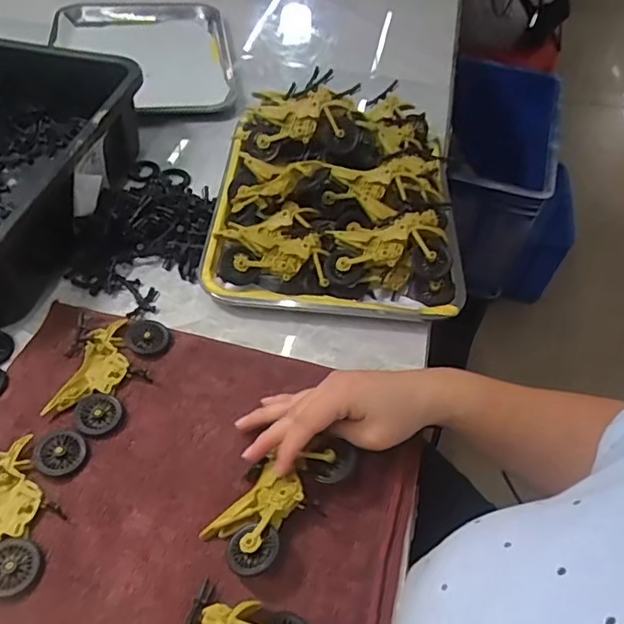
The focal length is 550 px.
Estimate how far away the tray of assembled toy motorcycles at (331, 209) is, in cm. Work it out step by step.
Edge pixels: (199, 268), (462, 268)
True size ≈ 28.3 cm
Apparent size = 462 − 199 = 263 px
Depth = focal length × true size ÷ apparent size = 550 × 28.3 ÷ 263 = 59.2 cm
